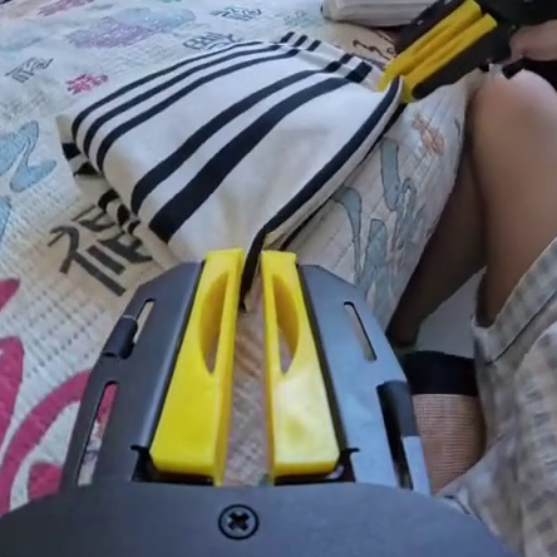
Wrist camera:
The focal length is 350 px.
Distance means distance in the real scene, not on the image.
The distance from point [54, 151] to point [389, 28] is 56.4 centimeters.
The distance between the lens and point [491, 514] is 24.3 centimeters.
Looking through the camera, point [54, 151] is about 27.7 centimeters away.
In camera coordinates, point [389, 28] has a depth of 50.0 centimeters.
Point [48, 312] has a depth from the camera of 18.8 centimeters.
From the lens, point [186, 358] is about 8.2 centimeters away.
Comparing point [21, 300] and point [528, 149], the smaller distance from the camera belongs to point [21, 300].
